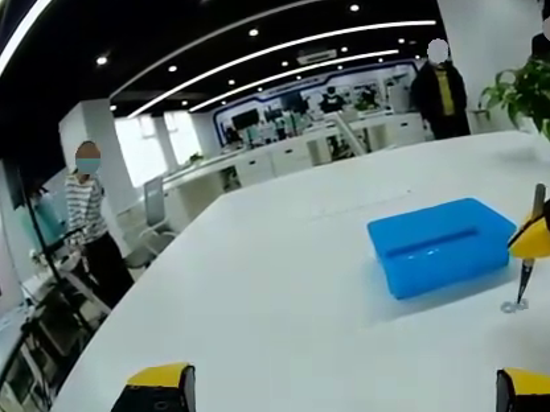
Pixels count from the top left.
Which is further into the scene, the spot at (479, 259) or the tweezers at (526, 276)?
The spot at (479, 259).
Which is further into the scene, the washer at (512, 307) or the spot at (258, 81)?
The spot at (258, 81).
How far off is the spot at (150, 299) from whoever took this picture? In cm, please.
51.3 centimetres.
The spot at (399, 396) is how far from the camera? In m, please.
0.168 metres.
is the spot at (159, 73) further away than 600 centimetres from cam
No.
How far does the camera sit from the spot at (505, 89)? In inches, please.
20.2 inches.
